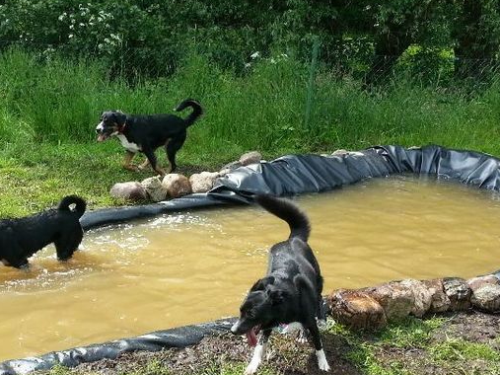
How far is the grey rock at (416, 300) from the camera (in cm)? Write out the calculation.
Edges: (408, 278), (422, 317)
Actual span: about 30.2 cm
Span in pixels = sqrt((422 - 408)^2 + (317 - 278)^2) = 41 px
Focal length: about 720 px
Distance from the camera = focal length * actual span / span in pixels = 720 * 30.2 / 41 = 530.3 cm
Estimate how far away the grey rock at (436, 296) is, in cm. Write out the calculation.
Edges: (433, 279), (442, 313)
Actual span: about 26.4 cm
Span in pixels = sqrt((442 - 433)^2 + (313 - 279)^2) = 35 px
Distance from the camera = focal length * actual span / span in pixels = 720 * 26.4 / 35 = 543.1 cm
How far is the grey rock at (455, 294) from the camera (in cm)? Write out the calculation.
Edges: (457, 277), (457, 311)
Actual span: about 25.6 cm
Span in pixels = 311 - 277 = 34 px
Distance from the camera = focal length * actual span / span in pixels = 720 * 25.6 / 34 = 542.1 cm
